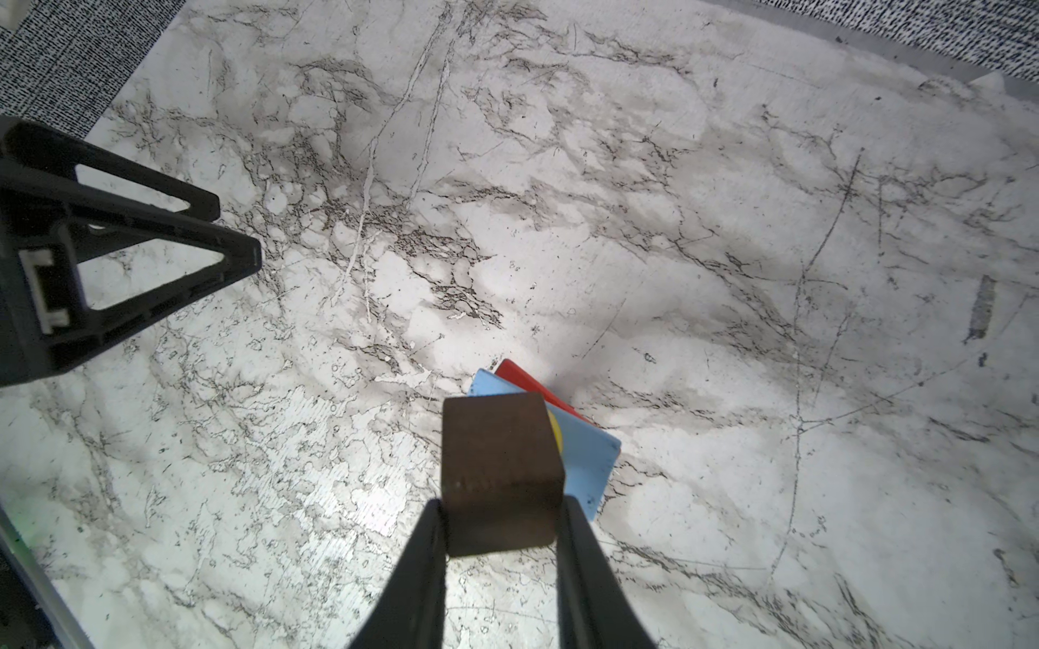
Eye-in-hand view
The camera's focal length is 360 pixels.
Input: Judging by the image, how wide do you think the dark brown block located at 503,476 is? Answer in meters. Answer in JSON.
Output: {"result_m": 0.029}
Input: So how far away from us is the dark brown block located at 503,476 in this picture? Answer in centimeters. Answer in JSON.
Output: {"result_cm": 8.5}
